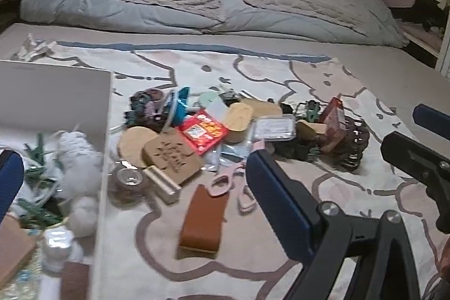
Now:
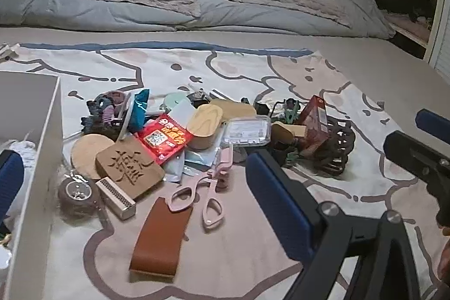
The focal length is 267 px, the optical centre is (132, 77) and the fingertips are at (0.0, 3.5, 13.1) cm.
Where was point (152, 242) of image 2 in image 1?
[196, 223]
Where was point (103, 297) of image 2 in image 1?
[154, 273]
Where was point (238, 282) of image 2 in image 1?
[271, 258]
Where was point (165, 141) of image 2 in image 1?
[203, 134]
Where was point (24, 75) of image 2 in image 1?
[75, 69]
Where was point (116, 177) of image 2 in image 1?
[162, 165]
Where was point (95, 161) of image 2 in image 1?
[142, 151]
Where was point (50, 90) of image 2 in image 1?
[104, 84]
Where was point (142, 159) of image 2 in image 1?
[184, 150]
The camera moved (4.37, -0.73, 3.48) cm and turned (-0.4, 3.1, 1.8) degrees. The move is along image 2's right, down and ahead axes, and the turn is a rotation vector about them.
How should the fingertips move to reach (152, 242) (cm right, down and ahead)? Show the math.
In image 1: (196, 223)
Lens distortion: too large to triangulate
Depth: about 23.0 cm
Right of the camera: about 2.0 cm
Down from the camera: about 16.5 cm
Offset = (right, down, depth) - fingertips = (2.0, 16.5, 23.0) - (0.0, 3.5, 13.1) = (2.0, 13.0, 9.9) cm
Would the fingertips close on that exact spot? no
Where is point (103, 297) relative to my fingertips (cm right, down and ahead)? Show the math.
In image 1: (154, 273)
Lens distortion: too large to triangulate
Depth: about 18.3 cm
Right of the camera: about -2.7 cm
Down from the camera: about 20.3 cm
Offset = (right, down, depth) - fingertips = (-2.7, 20.3, 18.3) - (0.0, 3.5, 13.1) = (-2.7, 16.8, 5.2) cm
Would the fingertips close on that exact spot? no
